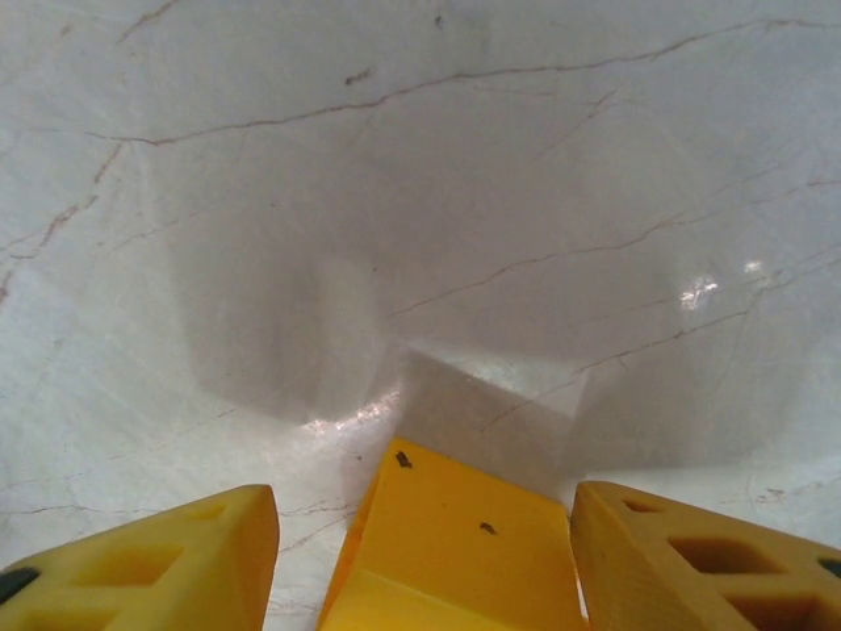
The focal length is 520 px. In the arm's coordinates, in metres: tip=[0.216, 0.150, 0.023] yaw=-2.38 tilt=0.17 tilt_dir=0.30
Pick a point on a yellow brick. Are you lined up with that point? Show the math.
Yellow brick: pixel (454, 519)
Going straight down, the gripper lands at: (422, 512)
Gap right in the image ≈ 0.006 m
Gap up in the image ≈ 0.002 m
Image right, in the arm's axes = (cos(yaw), sin(yaw)) = (cos(-2.38), sin(-2.38)) = (-0.724, -0.690)
Image up, in the arm's axes = (-sin(yaw), cos(yaw)) = (0.690, -0.724)
Move = gap right × image right + gap up × image up = 0.006 × (-0.724, -0.690) + 0.002 × (0.690, -0.724) = (-0.003, -0.006) m
Goal = tip + move = (0.216, 0.150) + (-0.003, -0.006) = (0.213, 0.144) m
Distance to move = √((-0.003)² + (-0.006)²) = 0.007 m
Lined up (within 0.02 m)? 0.007 < 0.02, so yes
